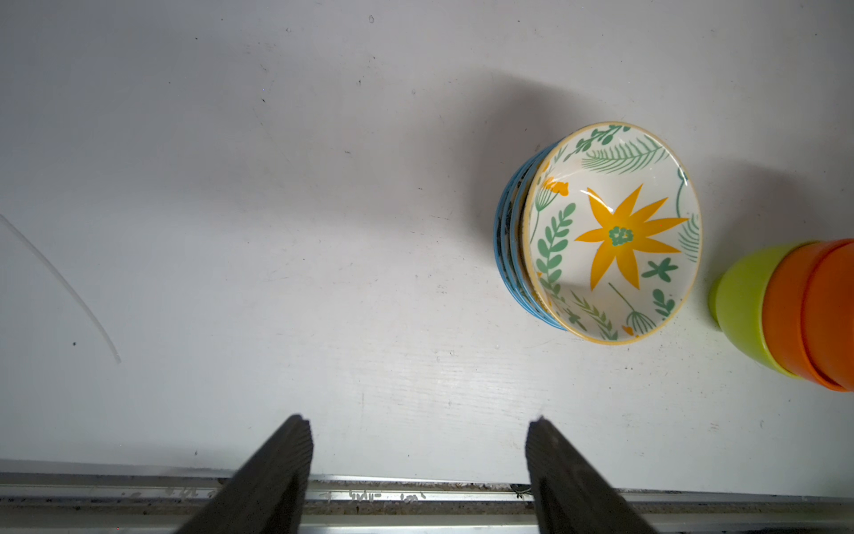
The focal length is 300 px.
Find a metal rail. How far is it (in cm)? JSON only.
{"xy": [415, 499], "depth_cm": 26.2}
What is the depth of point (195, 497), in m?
0.23
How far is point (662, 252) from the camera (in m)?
0.20
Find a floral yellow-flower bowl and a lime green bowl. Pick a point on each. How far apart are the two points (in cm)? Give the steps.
Floral yellow-flower bowl: pixel (614, 231), depth ≈ 22.0 cm
Lime green bowl: pixel (744, 305), depth ≈ 25.5 cm
Difference in the image plane ≈ 14.5 cm
Depth difference = 25.5 - 22.0 = 3.5 cm
Straight-line distance = √(difference in the image plane² + depth difference²) = √(14.5² + 3.5²) = 14.9 cm
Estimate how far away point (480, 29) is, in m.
0.25
